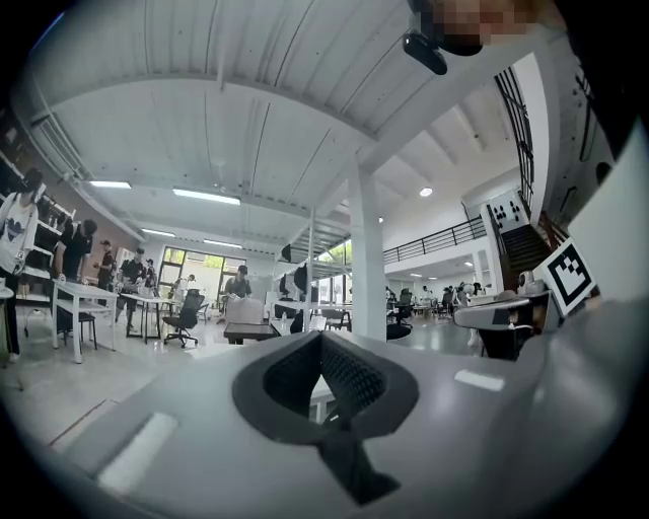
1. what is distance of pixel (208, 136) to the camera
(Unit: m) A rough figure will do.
About 1.39 m.
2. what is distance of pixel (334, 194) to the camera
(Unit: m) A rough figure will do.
About 2.24 m.
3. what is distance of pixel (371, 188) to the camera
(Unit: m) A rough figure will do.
About 1.68 m.
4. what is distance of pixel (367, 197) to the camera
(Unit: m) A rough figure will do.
About 1.60 m.
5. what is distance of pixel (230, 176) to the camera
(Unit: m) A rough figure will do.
About 2.16 m.
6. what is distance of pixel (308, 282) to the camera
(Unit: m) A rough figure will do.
About 1.33 m.
